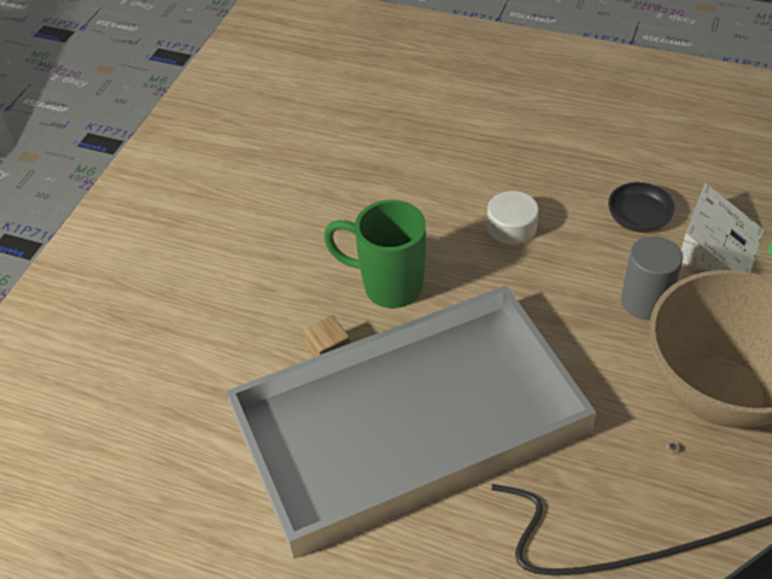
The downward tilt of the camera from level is 49 degrees.
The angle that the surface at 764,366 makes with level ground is 55 degrees.
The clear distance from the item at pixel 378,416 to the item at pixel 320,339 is 4 millimetres.
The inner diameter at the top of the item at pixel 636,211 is 66 millimetres.
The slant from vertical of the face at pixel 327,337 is 90 degrees.
